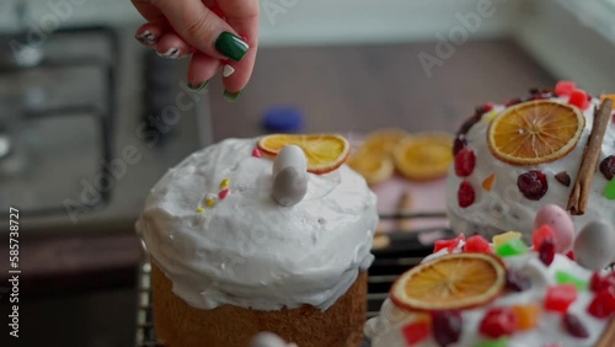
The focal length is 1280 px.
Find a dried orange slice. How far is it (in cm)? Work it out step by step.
Pixel: (450, 283)
Edges: (390, 294), (504, 272)
Size in the image = sqrt((504 - 390)^2 + (294 - 272)^2) = 116 px
True size: about 5.7 cm
Distance = focal length * true size / size in the image = 1280 * 5.7 / 116 = 62.9 cm
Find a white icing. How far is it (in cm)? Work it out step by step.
Pixel: (257, 233)
Edges: (139, 220), (370, 245)
Size in the image = sqrt((370 - 139)^2 + (245 - 220)^2) = 232 px
True size: about 12.8 cm
Distance = focal length * true size / size in the image = 1280 * 12.8 / 232 = 70.6 cm
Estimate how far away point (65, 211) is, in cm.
94.2
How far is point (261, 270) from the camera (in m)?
0.692
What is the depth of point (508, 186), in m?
0.740
